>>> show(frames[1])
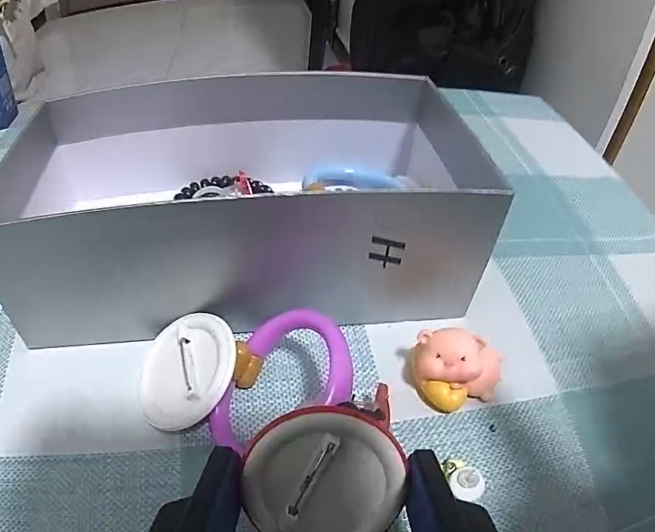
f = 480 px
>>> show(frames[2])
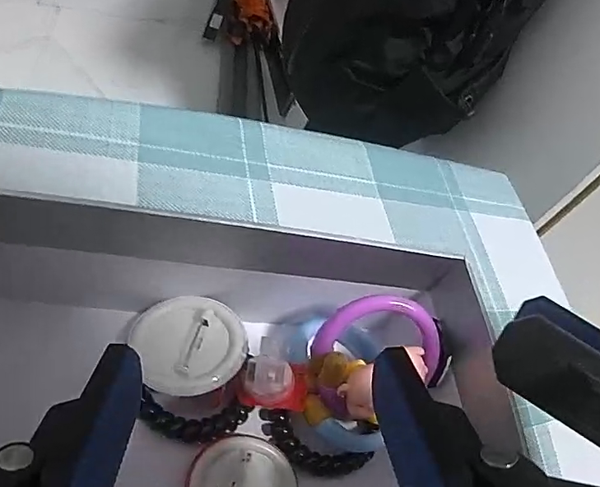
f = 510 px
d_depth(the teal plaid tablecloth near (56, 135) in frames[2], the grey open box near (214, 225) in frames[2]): 3 inches.
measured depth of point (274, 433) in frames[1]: 4 inches.
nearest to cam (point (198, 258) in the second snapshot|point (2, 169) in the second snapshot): Point (198, 258) in the second snapshot.
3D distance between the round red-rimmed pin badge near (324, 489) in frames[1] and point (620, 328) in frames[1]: 7 inches.
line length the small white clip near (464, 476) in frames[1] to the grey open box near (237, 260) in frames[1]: 4 inches.
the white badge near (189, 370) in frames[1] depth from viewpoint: 6 inches.
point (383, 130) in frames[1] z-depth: 9 inches.
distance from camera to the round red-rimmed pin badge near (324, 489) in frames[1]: 4 inches.
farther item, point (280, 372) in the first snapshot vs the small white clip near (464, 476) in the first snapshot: Point (280, 372) in the first snapshot.
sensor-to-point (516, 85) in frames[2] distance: 19 inches.
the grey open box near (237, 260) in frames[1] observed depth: 6 inches.
